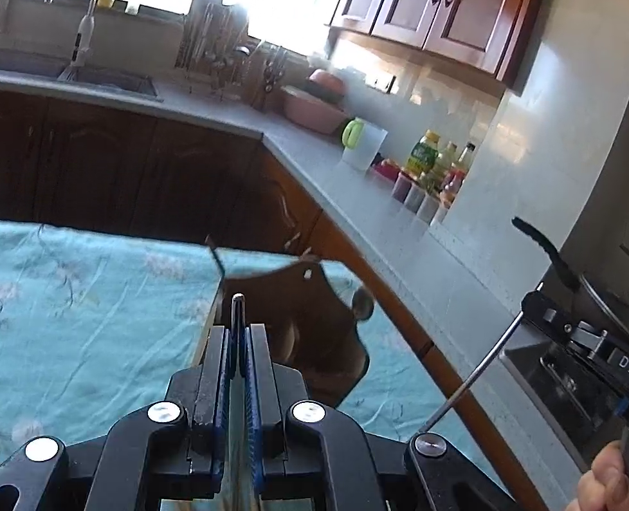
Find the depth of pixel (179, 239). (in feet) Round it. Depth: 5 feet.
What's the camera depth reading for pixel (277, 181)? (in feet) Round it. 4 feet from the camera.
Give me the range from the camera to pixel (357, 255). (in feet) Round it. 3 feet, roughly.
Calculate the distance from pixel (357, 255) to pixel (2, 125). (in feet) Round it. approx 4 feet
